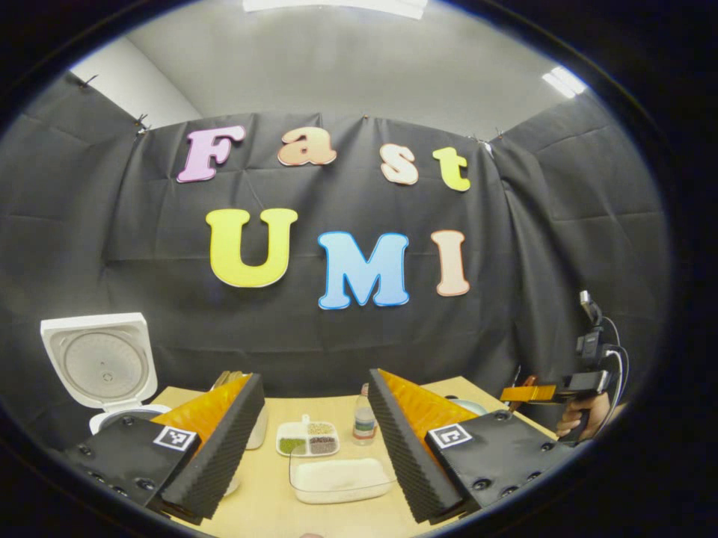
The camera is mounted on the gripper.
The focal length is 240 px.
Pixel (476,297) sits one hundred four centimetres from the camera.
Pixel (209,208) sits seventy-nine centimetres from the camera.
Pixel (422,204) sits one hundred one centimetres from the camera.
